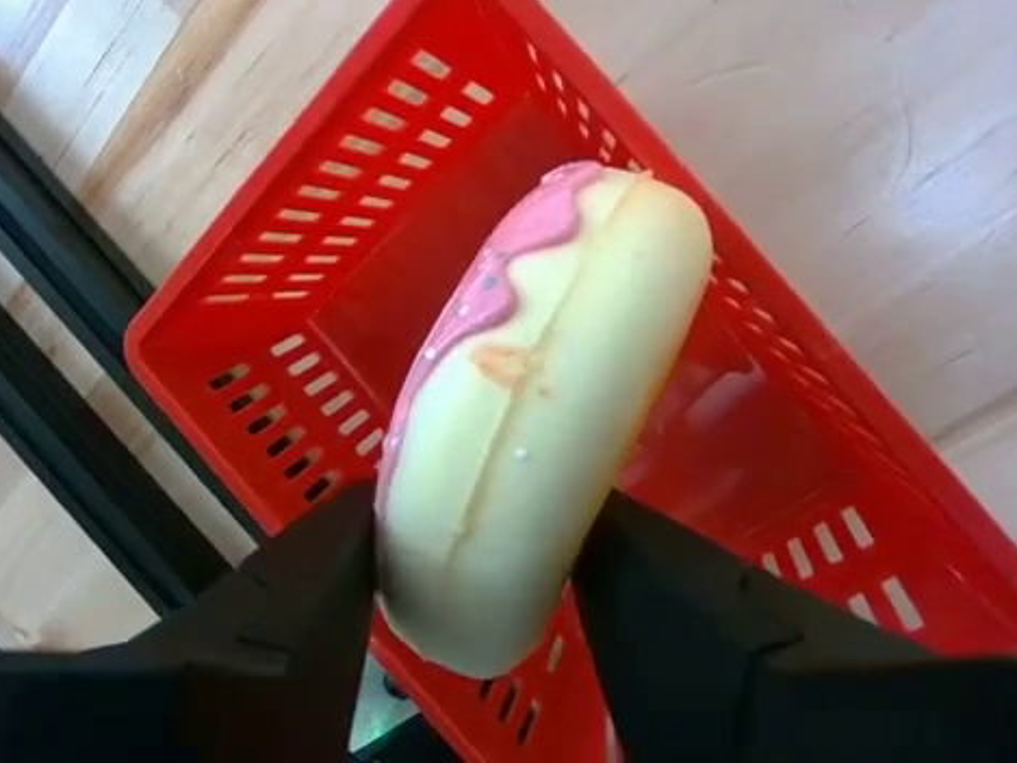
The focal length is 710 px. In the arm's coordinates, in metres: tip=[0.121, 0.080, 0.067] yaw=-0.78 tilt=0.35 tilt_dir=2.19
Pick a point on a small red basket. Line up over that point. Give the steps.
Small red basket: at (361, 265)
Going straight down, the gripper lands at: (476, 501)
Gap right in the image ≈ -0.055 m
Gap up in the image ≈ 0.024 m
Image right, in the arm's axes = (cos(yaw), sin(yaw)) = (cos(-0.78), sin(-0.78)) = (0.711, -0.703)
Image up, in the arm's axes = (-sin(yaw), cos(yaw)) = (0.703, 0.711)
Move = gap right × image right + gap up × image up = -0.055 × (0.711, -0.703) + 0.024 × (0.703, 0.711) = (-0.022, 0.056) m
New position = tip + move = (0.121, 0.080) + (-0.022, 0.056) = (0.099, 0.136) m
Length of the move = √((-0.022)² + 0.056²) = 0.060 m
Already lined up (within 0.02 m)? 0.060 ≥ 0.02, so no
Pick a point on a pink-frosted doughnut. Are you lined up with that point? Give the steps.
Pink-frosted doughnut: at (547, 395)
Going straight down, the gripper lands at: (476, 501)
Gap right in the image ≈ 0.014 m
Gap up in the image ≈ 0.026 m
Image right, in the arm's axes = (cos(yaw), sin(yaw)) = (cos(-0.78), sin(-0.78)) = (0.711, -0.703)
Image up, in the arm's axes = (-sin(yaw), cos(yaw)) = (0.703, 0.711)
Move = gap right × image right + gap up × image up = 0.014 × (0.711, -0.703) + 0.026 × (0.703, 0.711) = (0.028, 0.009) m
New position = tip + move = (0.121, 0.080) + (0.028, 0.009) = (0.149, 0.089) m
Length of the move = √(0.028² + 0.009²) = 0.029 m
Lined up (within 0.02 m)? 0.029 ≥ 0.02, so no
